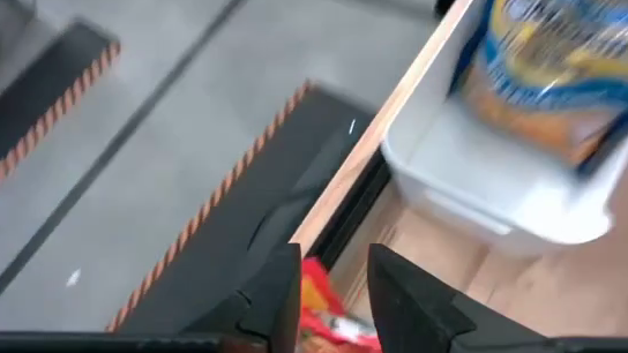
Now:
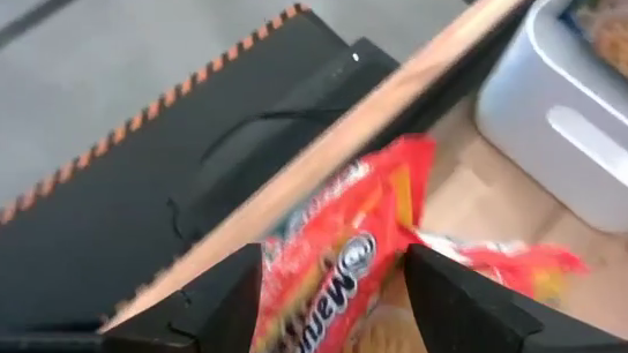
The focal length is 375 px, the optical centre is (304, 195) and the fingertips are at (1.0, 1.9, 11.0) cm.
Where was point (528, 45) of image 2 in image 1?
[388, 159]
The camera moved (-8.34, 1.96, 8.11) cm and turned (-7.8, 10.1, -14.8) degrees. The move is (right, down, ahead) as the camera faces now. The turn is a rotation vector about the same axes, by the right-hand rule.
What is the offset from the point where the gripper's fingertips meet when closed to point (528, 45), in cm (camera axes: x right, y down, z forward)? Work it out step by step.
Same point in image 1: (388, 159)
Lens distortion: small
Corrected for the turn = (388, 159) rotated by (7.8, -10.1, 14.8) degrees = (335, 123)
Disparity in x = 335 - 528 = -193 px
Pixels from centre = 335 - 304 = 31 px
Depth = (focal length * move right - pixels from centre * move ahead) / disparity = (375 * (-8.34) - 31 * 8.11) / (-193) = (-3127.5 - 251.41) / (-193) = -3378.91 / (-193) = 17.5 cm
Right of the camera ~ 10.6 cm
Down from the camera ~ -7.1 cm
From the fingertips = (right, down, depth) - fingertips = (10.6, -7.1, 17.5) - (1.0, 1.9, 11.0) = (9.6, -9.0, 6.5) cm
Would closing now pinch that exact spot? no
